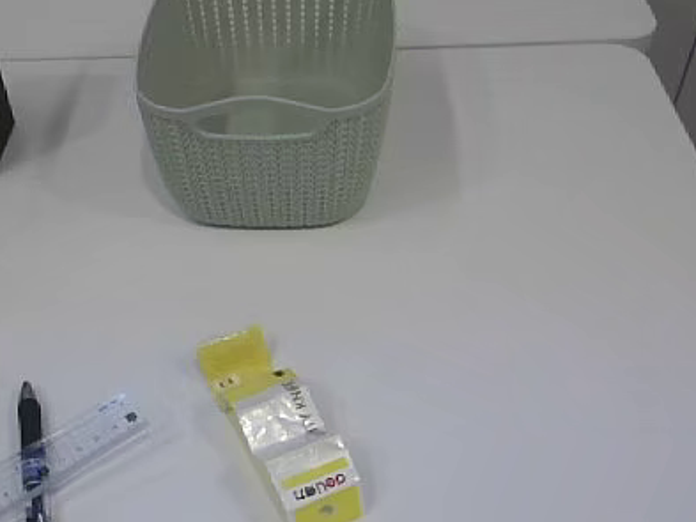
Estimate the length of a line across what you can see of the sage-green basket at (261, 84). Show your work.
Physical span ≈ 13.9 cm
Edge pixels: (140, 109), (386, 109)
Span in pixels = 386 − 140 = 246 px
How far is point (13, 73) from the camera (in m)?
0.70
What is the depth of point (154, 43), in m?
0.56
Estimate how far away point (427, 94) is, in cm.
64.6
